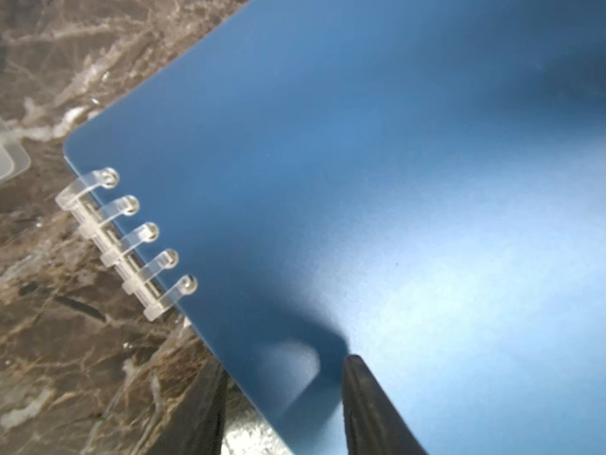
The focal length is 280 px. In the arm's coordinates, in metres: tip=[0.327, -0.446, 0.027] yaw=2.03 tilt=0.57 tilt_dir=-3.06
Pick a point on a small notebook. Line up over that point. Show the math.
Small notebook: at (394, 179)
Spot straight below the gripper: (283, 370)
Offset right in the image ≈ 0.037 m
Offset up in the image ≈ 0.060 m
Image right, in the arm's axes = (cos(yaw), sin(yaw)) = (cos(2.03), sin(2.03)) = (-0.443, 0.896)
Image up, in the arm's axes = (-sin(yaw), cos(yaw)) = (-0.896, -0.443)
Move = offset right × image right + offset up × image up = 0.037 × (-0.443, 0.896) + 0.060 × (-0.896, -0.443) = (-0.070, 0.007) m
Target = tip + move = (0.327, -0.446) + (-0.070, 0.007) = (0.257, -0.439) m
Length of the move = √((-0.070)² + 0.007²) = 0.070 m
Already lined up (within 0.02 m)? 0.070 ≥ 0.02, so no
